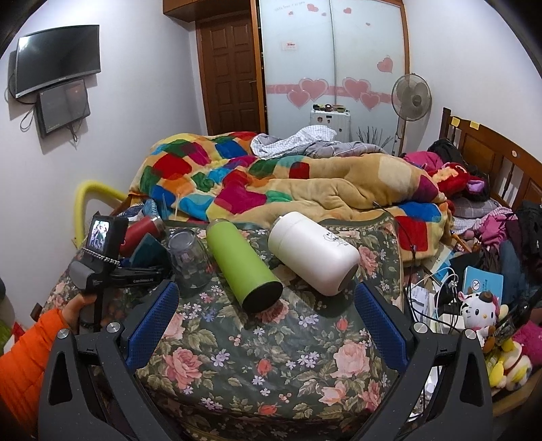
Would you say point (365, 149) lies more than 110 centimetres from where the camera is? no
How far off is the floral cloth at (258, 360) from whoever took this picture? 23.6 centimetres
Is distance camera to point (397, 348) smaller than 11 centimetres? yes
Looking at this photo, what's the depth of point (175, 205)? 67.9 centimetres
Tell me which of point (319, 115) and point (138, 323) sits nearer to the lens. point (138, 323)
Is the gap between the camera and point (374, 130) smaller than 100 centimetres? no
